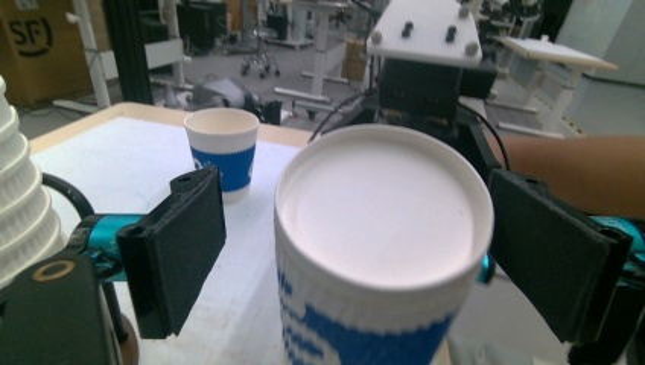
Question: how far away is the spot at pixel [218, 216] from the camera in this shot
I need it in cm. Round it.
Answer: approximately 10 centimeters

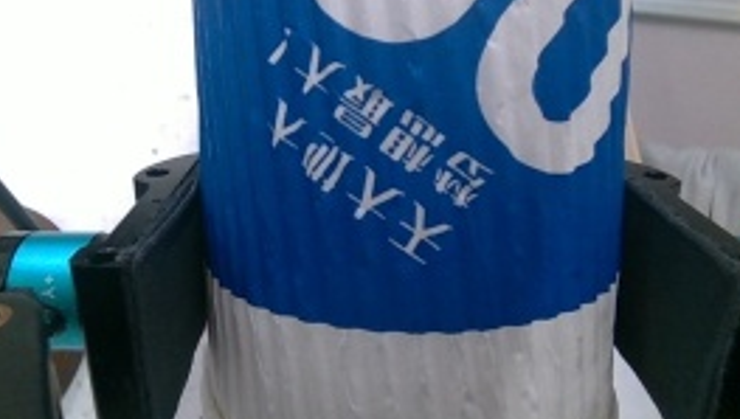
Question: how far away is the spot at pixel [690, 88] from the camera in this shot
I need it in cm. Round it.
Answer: approximately 112 centimeters

